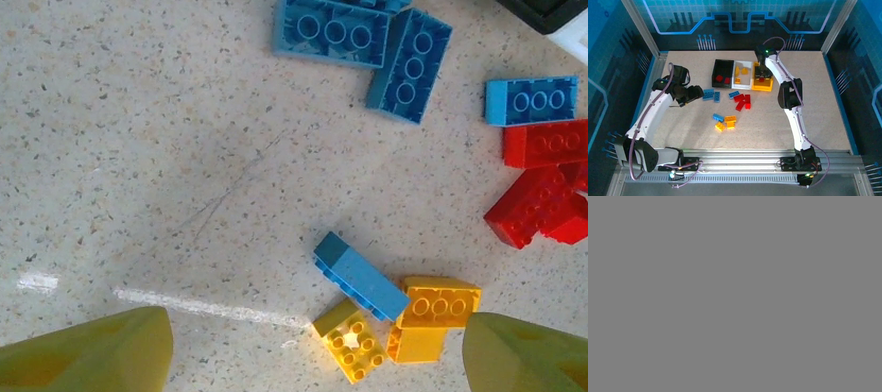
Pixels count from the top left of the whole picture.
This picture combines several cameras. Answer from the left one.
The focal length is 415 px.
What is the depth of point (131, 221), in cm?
23.9
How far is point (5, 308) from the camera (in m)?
0.227
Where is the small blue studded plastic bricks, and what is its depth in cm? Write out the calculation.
Pixel: (353, 15)
Endpoints: (274, 21), (386, 39)
Apparent size = √((386 - 274)² + (39 - 21)²) = 113 px
Actual size ≈ 6.6 cm
Distance = focal length · actual size / apparent size = 415 · 6.6 / 113 = 24.2 cm
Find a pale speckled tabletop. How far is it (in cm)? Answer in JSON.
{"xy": [132, 85], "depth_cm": 22.6}
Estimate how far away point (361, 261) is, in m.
0.256
